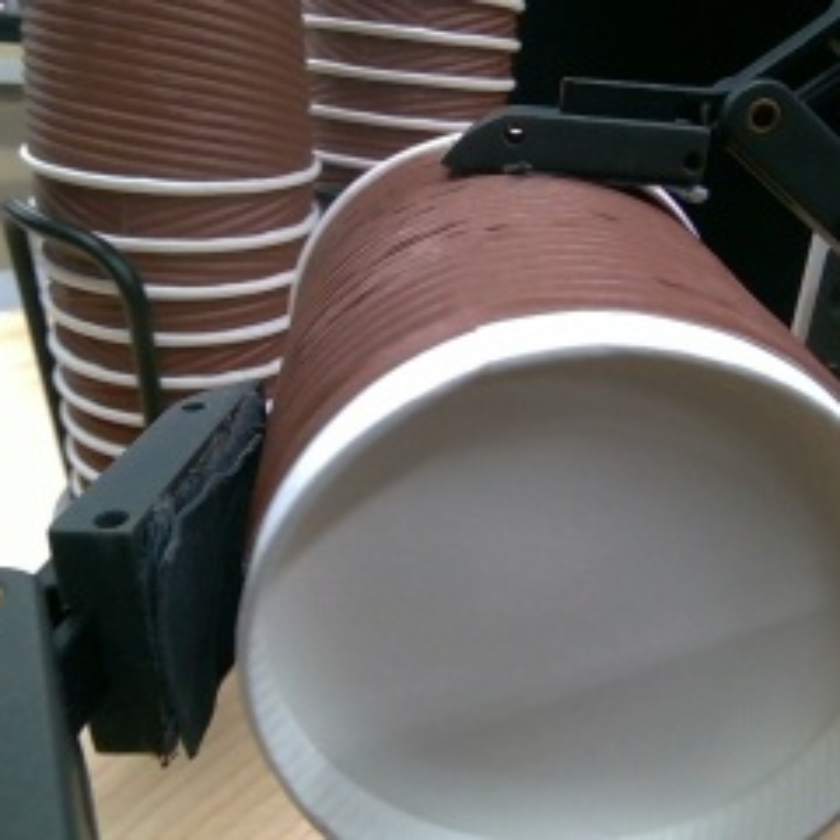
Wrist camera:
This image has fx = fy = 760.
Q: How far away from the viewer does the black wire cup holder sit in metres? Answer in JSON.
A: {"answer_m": 0.213}
